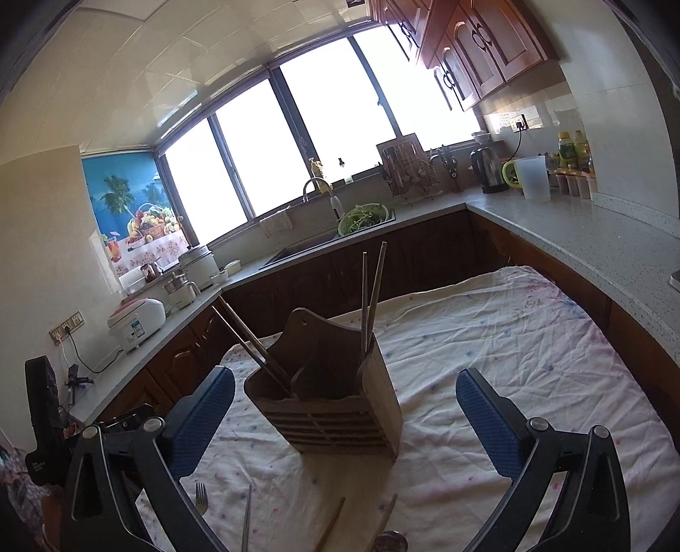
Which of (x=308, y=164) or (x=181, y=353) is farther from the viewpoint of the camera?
(x=308, y=164)

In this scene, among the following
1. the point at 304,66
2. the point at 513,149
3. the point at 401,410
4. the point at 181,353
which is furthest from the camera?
the point at 304,66

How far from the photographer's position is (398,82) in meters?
1.528

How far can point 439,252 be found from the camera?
1.203 m

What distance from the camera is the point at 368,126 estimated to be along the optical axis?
5.563 feet

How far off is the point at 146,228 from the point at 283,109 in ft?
4.754

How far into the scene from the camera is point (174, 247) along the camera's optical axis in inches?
78.78

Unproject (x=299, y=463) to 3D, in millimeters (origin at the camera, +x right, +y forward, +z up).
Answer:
(-55, 285, -249)

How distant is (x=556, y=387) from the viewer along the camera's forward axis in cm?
21.9

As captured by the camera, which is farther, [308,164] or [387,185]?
[308,164]

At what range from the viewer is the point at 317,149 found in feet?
5.953

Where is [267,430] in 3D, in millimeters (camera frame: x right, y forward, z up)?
(-120, 363, -249)

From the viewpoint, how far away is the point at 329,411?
0.784ft

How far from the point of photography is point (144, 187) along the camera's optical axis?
5.747 feet

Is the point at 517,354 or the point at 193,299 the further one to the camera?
the point at 193,299

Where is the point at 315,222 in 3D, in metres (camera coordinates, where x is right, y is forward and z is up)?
(-0.168, 1.809, 0.371)

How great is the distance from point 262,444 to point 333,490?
0.503 feet

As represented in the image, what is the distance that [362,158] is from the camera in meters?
1.774

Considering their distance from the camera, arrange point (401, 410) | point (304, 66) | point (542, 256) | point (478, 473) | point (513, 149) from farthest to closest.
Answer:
point (304, 66) > point (513, 149) > point (542, 256) > point (401, 410) > point (478, 473)

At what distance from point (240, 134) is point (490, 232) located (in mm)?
1991

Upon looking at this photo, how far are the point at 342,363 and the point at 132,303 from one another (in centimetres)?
132.0

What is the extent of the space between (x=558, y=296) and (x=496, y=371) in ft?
0.691

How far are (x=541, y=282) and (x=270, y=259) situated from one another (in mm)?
1491
